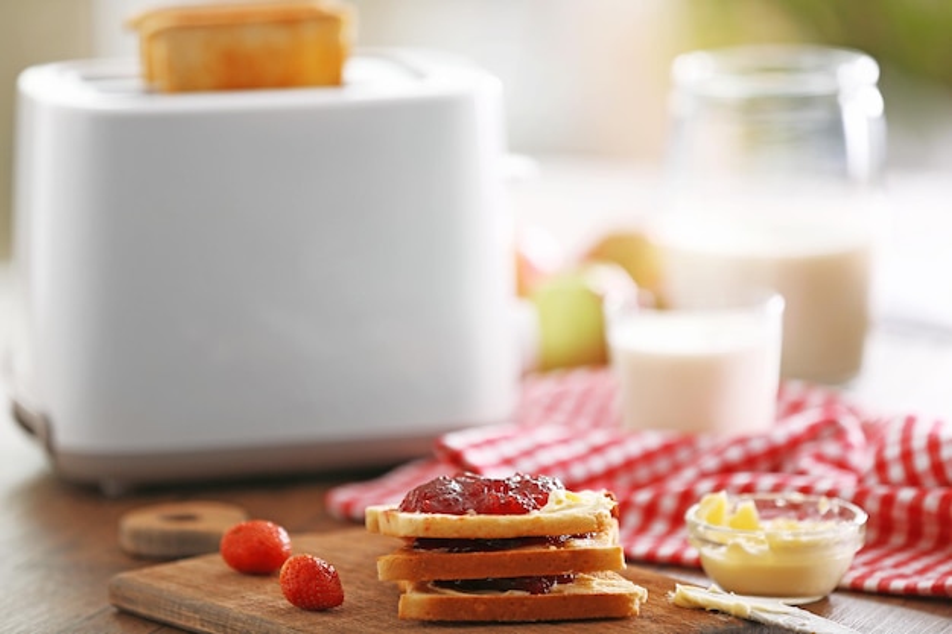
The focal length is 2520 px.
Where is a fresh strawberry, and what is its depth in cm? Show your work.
Position in the image: (256, 546)
Edge pixels: (219, 548), (289, 546)
Span in the image = sqrt((289 - 219)**2 + (548 - 546)**2) = 70 px
Real span ~ 3.0 cm
Distance = focal length * real span / span in the image = 2520 * 3.0 / 70 = 108.0 cm
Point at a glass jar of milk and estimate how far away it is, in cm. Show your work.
Position in the image: (779, 192)
Edge pixels: (752, 49), (812, 377)
Span in the image = sqrt((812 - 752)**2 + (377 - 49)**2) = 333 px
Real span ~ 19.1 cm
Distance = focal length * real span / span in the image = 2520 * 19.1 / 333 = 144.5 cm
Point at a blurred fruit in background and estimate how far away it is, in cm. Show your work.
Position in the image: (575, 315)
Edge pixels: (546, 370), (601, 265)
Span in the image = sqrt((601 - 546)**2 + (370 - 265)**2) = 119 px
Real span ~ 7.1 cm
Distance = focal length * real span / span in the image = 2520 * 7.1 / 119 = 150.4 cm
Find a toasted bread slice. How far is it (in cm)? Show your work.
Position in the image: (528, 605)
Edge pixels: (400, 605), (647, 596)
Span in the image = sqrt((647 - 400)**2 + (605 - 596)**2) = 247 px
Real span ~ 10.0 cm
Distance = focal length * real span / span in the image = 2520 * 10.0 / 247 = 102.0 cm
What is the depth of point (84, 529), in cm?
121.6
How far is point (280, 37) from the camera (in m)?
1.263
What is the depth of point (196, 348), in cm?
123.8
